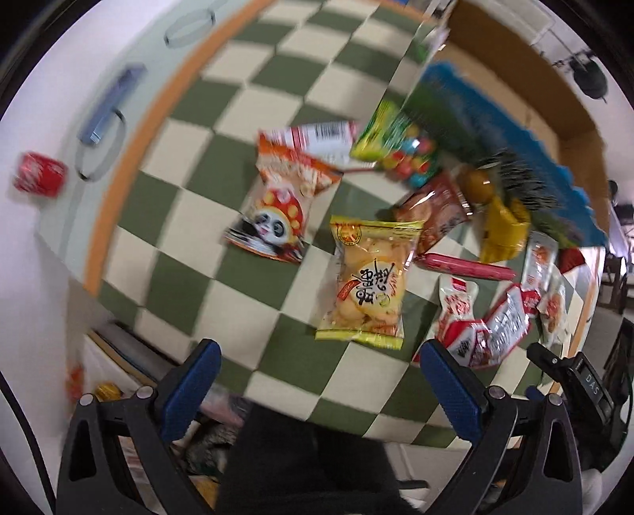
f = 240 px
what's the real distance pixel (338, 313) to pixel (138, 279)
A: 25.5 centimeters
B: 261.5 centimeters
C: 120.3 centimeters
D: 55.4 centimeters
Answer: A
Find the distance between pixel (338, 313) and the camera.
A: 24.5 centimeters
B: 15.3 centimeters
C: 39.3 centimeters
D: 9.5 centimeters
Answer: A
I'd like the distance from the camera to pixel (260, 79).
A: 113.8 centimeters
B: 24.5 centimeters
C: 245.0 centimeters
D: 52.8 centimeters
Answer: B
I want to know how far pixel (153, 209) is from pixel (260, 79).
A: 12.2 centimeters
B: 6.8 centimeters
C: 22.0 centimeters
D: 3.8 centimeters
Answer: C
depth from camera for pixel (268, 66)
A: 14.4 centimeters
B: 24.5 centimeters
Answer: B
